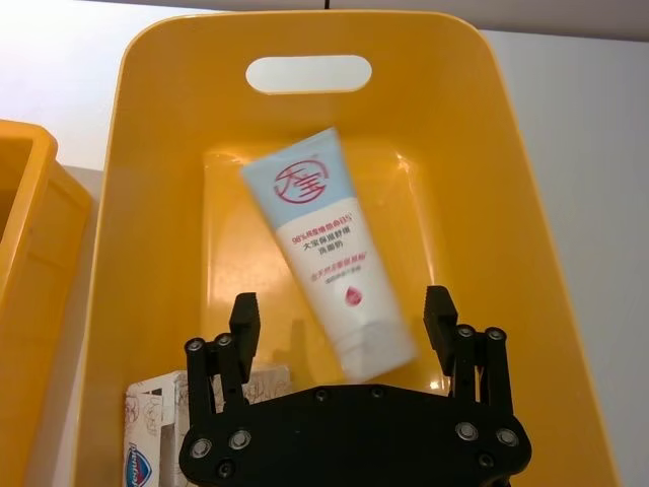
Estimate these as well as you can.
<question>In terms of depth, which comes first from the camera: point (x=241, y=351) or point (x=419, y=266)?</question>
<answer>point (x=241, y=351)</answer>
<question>Which is at less depth: point (x=584, y=455) or point (x=245, y=110)?</question>
<answer>point (x=584, y=455)</answer>
<question>Which of these two is further from the camera: point (x=148, y=435), point (x=276, y=344)?</question>
<answer>point (x=276, y=344)</answer>
<question>What is the distance between the camera and point (x=213, y=92), in metres? Number only.</question>
<answer>0.26</answer>
<question>Please compute the straight-line distance between point (x=245, y=110) and point (x=241, y=351). (in metres) Number only.</question>
<answer>0.19</answer>
<question>What is the direct line distance between point (x=276, y=344) and point (x=419, y=266), in metres? Number only.</question>
<answer>0.12</answer>
